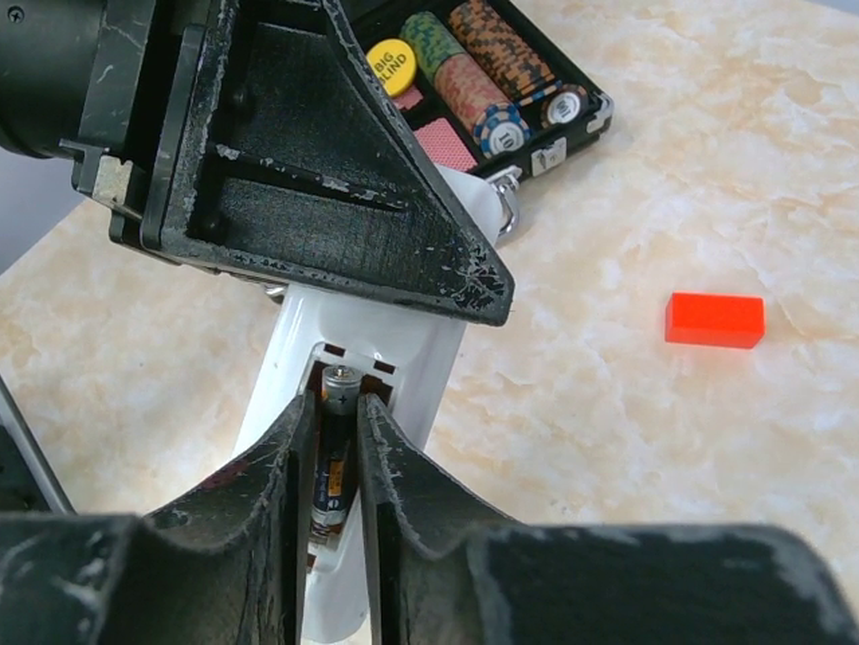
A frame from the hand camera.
To pick up the red block at (712,319), how wide is it across? (Unit: mm) Answer in JSON. -> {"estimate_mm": 32}
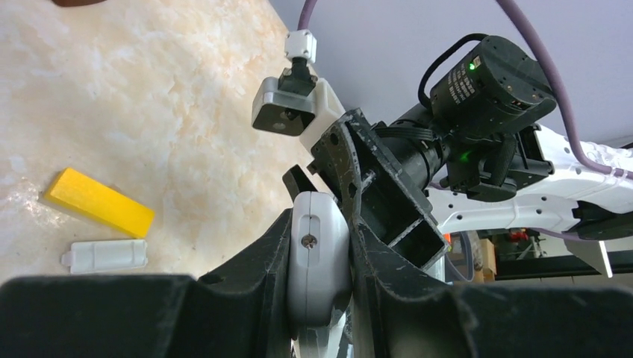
To pick up the yellow block at (75,192), how wide is it across? (Unit: mm) Answer in JSON. -> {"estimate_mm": 26}
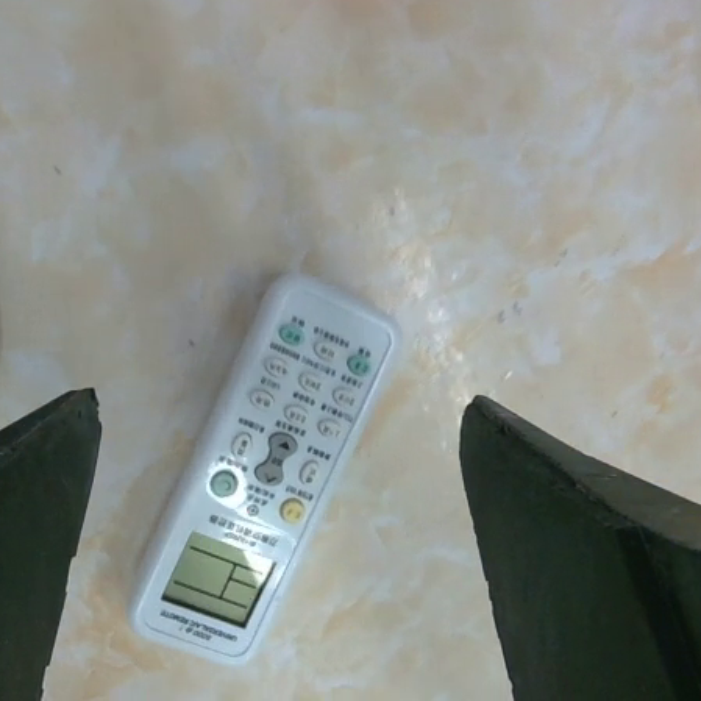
To pick up the remote at (309,372), how wide is it across? (Unit: mm) Answer in JSON. -> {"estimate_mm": 48}
